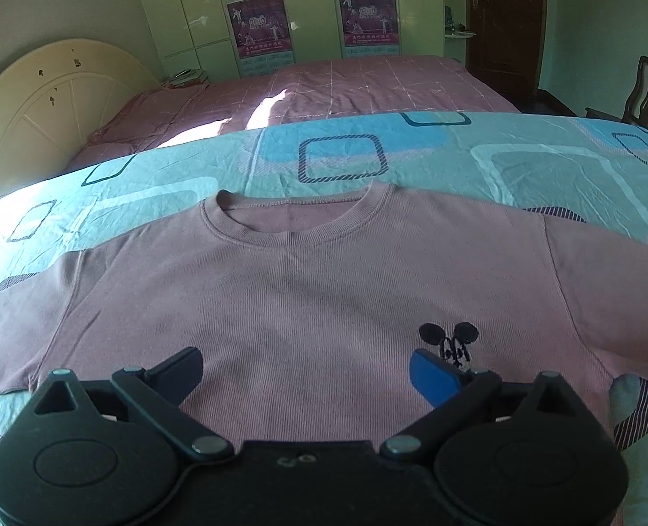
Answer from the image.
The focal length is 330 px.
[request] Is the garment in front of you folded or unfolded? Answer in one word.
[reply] Unfolded
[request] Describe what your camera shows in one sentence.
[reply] A dusty pink top with a small black cartoon mouse design lies spread out on a blue patterned bed covering, with a pink-covered bed area, a cream headboard and wall calendars behind it.
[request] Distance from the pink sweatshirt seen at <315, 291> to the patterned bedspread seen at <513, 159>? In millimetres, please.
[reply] 308 mm
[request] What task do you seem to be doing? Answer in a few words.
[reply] Folding a top
